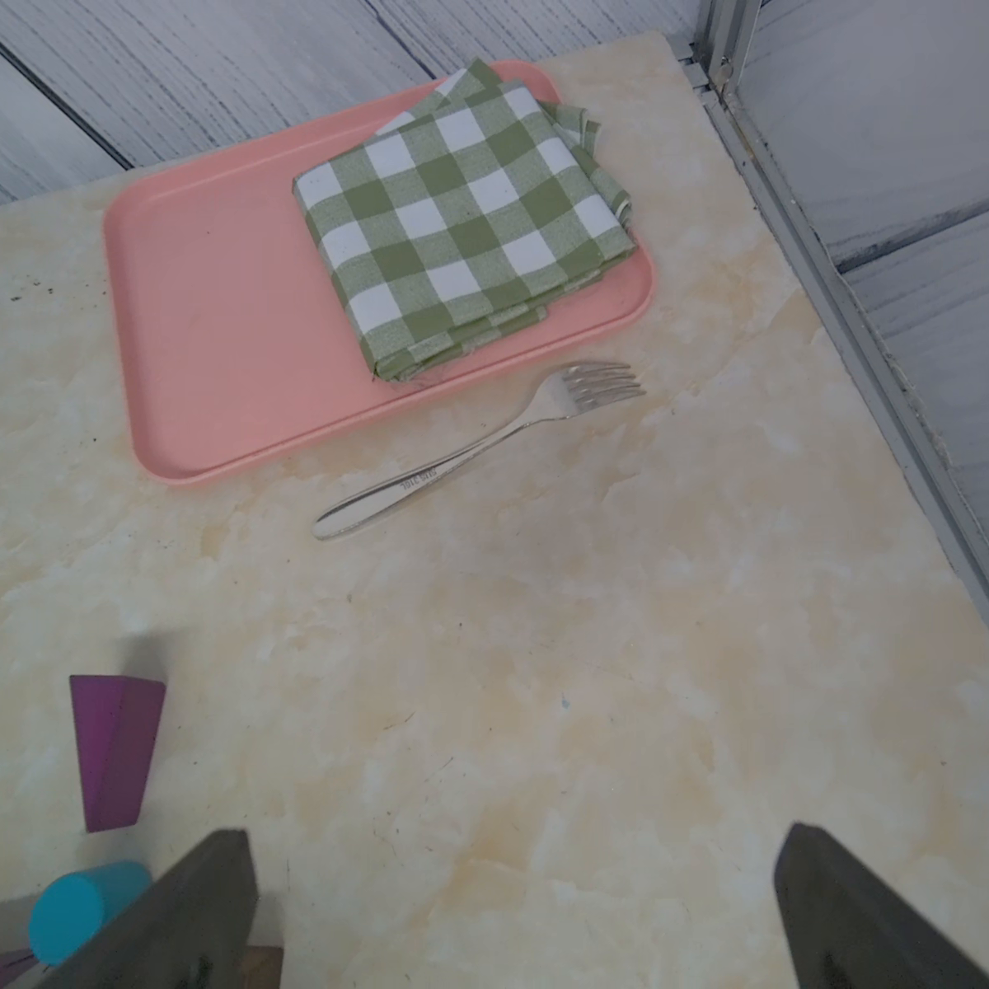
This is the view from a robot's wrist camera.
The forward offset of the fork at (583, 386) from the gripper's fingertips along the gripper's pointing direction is 9.4 in.
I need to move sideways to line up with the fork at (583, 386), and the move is 1.2 in to the right.
